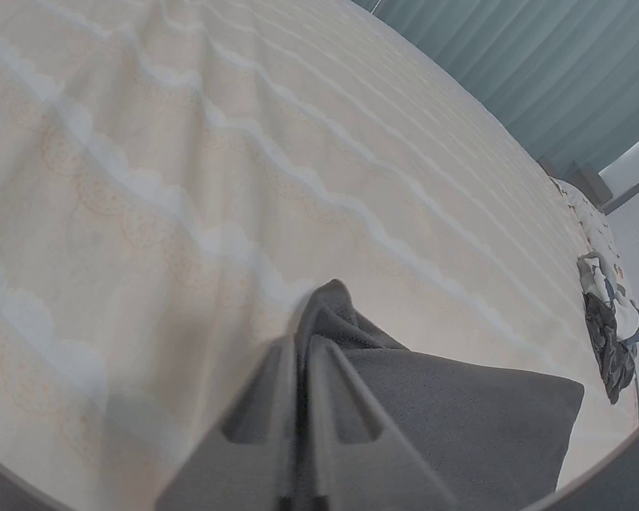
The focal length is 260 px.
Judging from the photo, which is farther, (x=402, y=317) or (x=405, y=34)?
(x=405, y=34)

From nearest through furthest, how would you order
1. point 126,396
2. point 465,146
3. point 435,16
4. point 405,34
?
point 126,396
point 465,146
point 435,16
point 405,34

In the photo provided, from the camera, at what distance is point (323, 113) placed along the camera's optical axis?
20.7 cm

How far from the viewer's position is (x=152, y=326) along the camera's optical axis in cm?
8.7

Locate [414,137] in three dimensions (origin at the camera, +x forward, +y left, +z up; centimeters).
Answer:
(28.7, -11.7, 13.8)

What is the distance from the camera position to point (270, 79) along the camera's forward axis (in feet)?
0.62

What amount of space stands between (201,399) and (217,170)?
10.7 centimetres

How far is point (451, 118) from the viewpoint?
0.45 m

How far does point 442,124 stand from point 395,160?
244 mm

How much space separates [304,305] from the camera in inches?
4.91

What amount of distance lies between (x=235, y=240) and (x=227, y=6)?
31.9cm

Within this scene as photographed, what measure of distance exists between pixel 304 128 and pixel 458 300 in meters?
0.18

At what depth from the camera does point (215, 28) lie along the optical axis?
0.608ft

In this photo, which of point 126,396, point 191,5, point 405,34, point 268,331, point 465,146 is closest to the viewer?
point 126,396

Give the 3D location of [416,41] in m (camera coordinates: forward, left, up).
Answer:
(1.040, -0.531, 1.072)

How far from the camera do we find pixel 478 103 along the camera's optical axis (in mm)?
879

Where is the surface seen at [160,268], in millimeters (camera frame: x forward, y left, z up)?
(96, 63, -7)

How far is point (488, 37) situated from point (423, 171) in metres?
1.39

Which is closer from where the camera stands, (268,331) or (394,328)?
(268,331)

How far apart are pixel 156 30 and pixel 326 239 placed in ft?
0.72

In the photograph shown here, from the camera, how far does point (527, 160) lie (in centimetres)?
84.2

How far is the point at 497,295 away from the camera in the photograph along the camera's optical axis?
23.0 cm

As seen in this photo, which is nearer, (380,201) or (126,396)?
(126,396)
